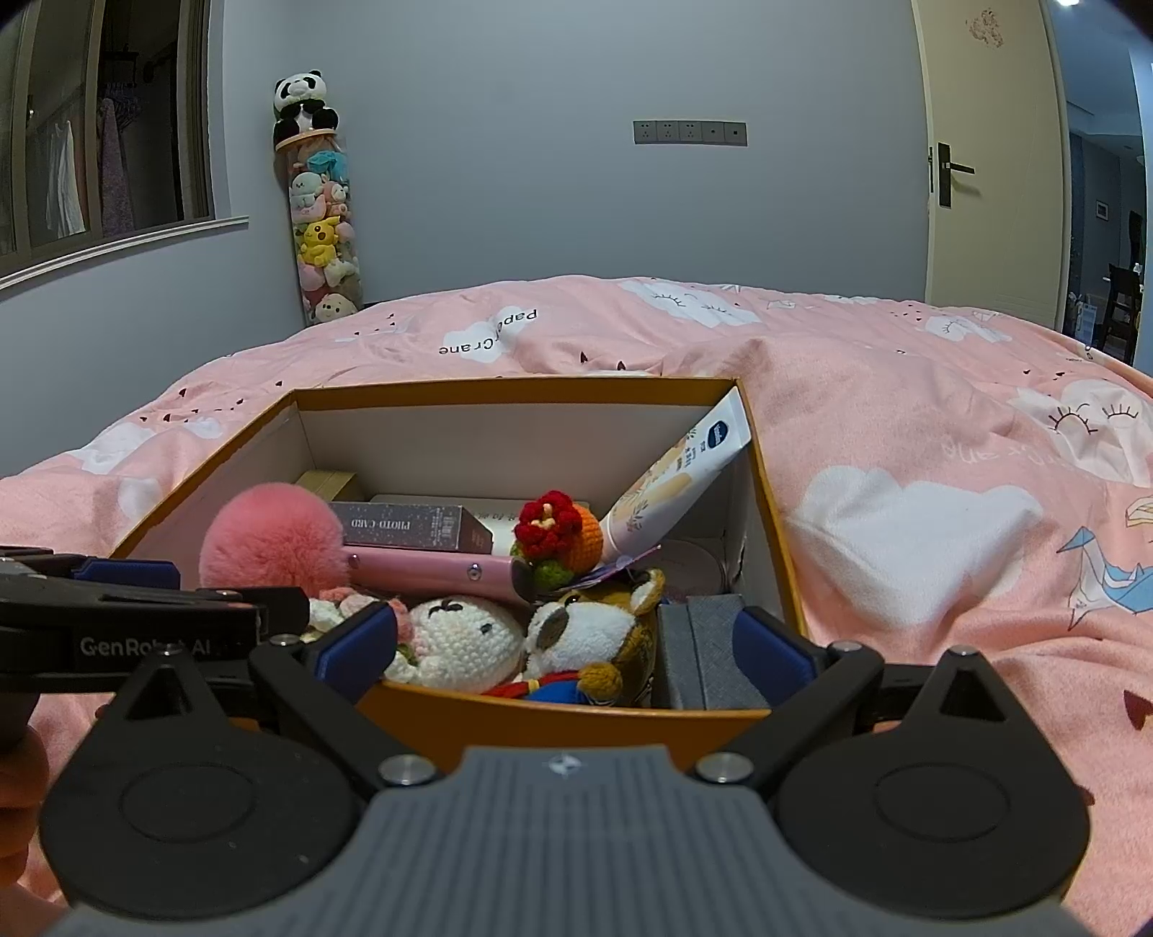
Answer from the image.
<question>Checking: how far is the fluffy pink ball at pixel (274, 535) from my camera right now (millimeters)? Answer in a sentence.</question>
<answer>Looking through the camera, the fluffy pink ball at pixel (274, 535) is about 217 millimeters away.</answer>
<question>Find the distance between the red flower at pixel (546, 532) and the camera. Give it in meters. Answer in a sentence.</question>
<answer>The red flower at pixel (546, 532) is at a depth of 0.261 meters.</answer>
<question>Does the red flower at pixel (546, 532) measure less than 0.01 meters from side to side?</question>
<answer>No</answer>
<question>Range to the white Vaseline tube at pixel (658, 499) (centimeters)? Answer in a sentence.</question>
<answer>The white Vaseline tube at pixel (658, 499) sits 27.9 centimeters from the camera.</answer>
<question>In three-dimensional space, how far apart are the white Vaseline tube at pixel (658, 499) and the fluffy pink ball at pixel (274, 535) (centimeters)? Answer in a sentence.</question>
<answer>A string stretched from the white Vaseline tube at pixel (658, 499) to the fluffy pink ball at pixel (274, 535) would measure 19.0 centimeters.</answer>
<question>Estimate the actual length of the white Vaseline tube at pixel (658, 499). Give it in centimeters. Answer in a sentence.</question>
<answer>Measured end to end, the white Vaseline tube at pixel (658, 499) is approximately 10.6 centimeters.</answer>
